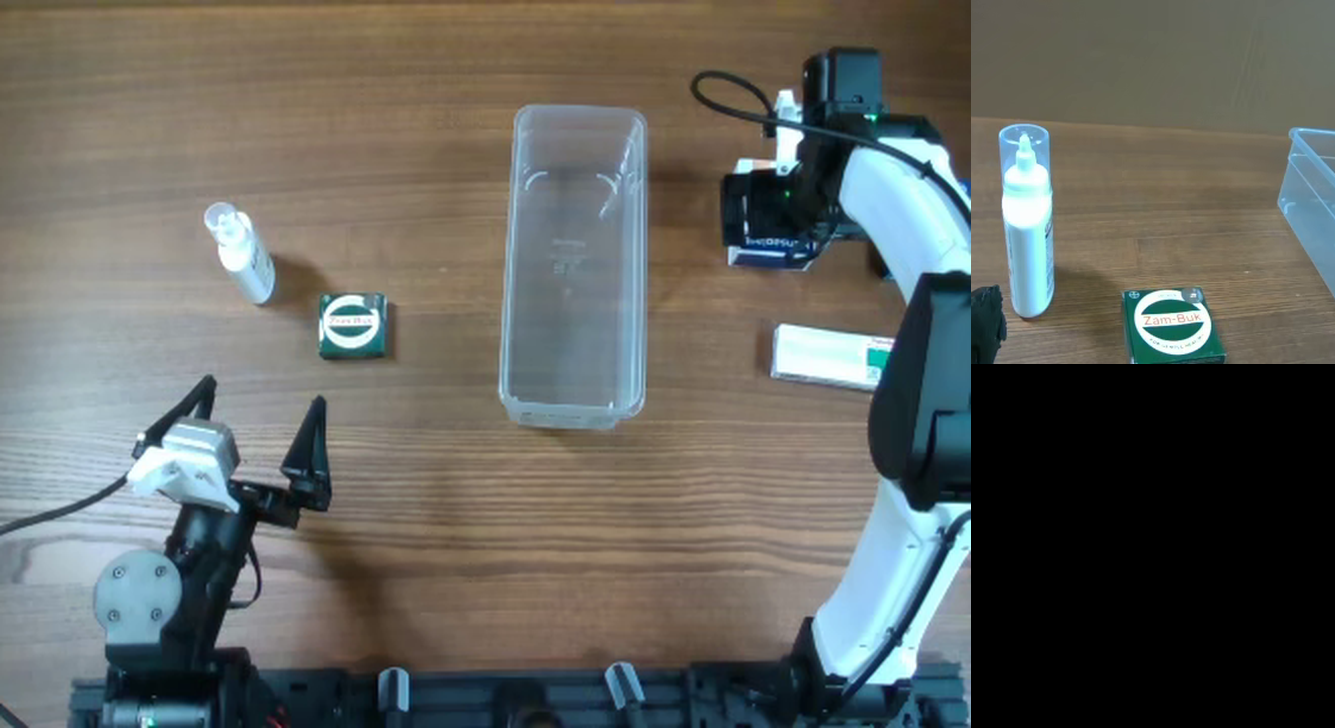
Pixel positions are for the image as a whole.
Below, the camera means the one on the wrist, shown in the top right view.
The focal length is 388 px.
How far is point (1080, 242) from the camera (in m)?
0.368
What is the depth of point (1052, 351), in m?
0.268
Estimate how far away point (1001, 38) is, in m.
0.508
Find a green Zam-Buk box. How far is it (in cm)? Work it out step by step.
Location: (1173, 334)
Endpoints: (1126, 338), (1216, 330)
Size in pixels = sqrt((1216 - 1126)**2 + (338 - 330)**2) = 90 px
Actual size ~ 6.4 cm
Distance = focal length * actual size / size in pixels = 388 * 6.4 / 90 = 27.6 cm
